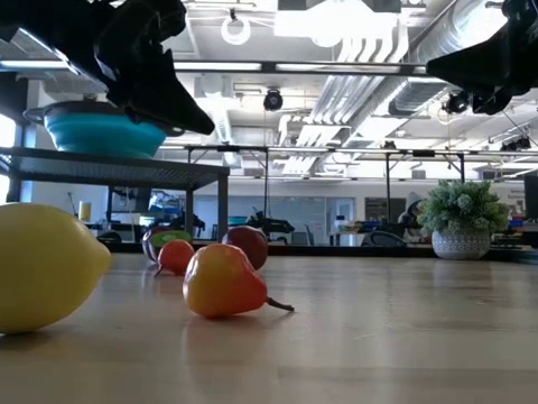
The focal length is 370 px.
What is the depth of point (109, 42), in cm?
25.1
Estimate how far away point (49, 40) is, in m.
0.32
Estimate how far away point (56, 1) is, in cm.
30.6
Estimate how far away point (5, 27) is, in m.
0.33
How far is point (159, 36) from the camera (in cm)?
36.6
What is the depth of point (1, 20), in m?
0.32
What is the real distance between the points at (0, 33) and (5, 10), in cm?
2.2
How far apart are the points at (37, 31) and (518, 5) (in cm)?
47.8
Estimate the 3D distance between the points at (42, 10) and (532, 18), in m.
0.47
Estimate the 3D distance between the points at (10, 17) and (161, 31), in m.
0.13
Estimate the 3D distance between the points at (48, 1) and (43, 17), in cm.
1.4
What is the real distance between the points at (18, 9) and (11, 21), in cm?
3.0
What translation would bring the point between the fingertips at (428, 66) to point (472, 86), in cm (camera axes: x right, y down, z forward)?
4.7, 2.3, -0.2
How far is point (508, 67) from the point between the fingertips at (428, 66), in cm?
7.4
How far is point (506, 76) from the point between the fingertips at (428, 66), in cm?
7.4
